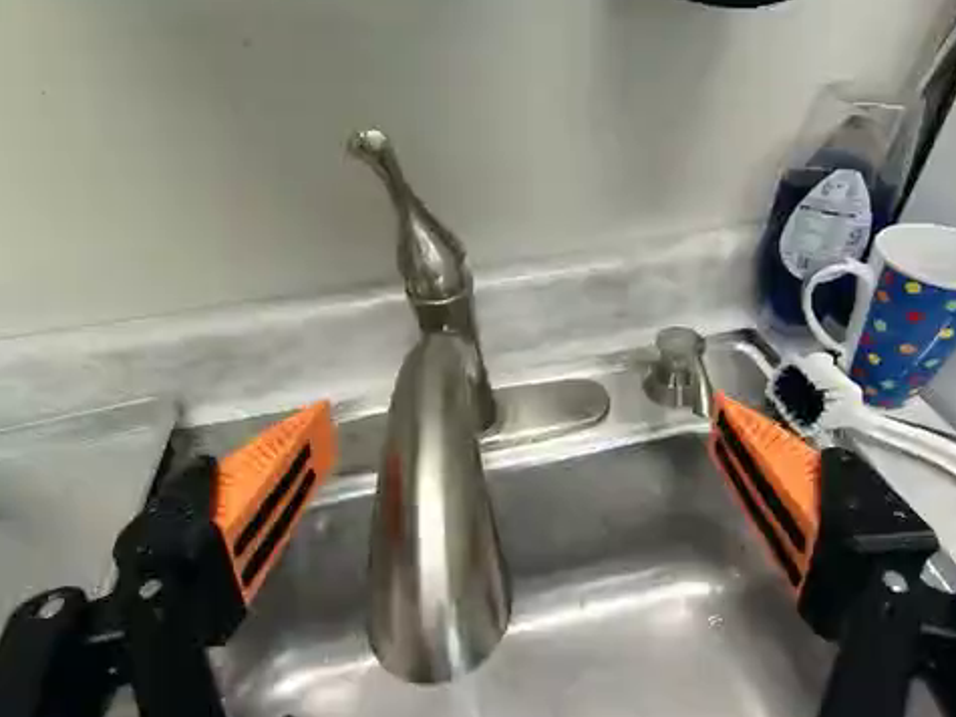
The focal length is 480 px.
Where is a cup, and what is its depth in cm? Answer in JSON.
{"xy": [924, 325], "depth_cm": 35.0}
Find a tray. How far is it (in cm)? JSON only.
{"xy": [47, 494], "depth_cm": 39.4}
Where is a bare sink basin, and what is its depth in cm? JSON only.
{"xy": [610, 645], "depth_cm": 46.0}
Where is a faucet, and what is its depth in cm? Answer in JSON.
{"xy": [439, 540], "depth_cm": 16.3}
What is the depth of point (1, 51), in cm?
28.9
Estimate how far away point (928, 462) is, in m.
0.375
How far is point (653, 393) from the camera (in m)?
0.441
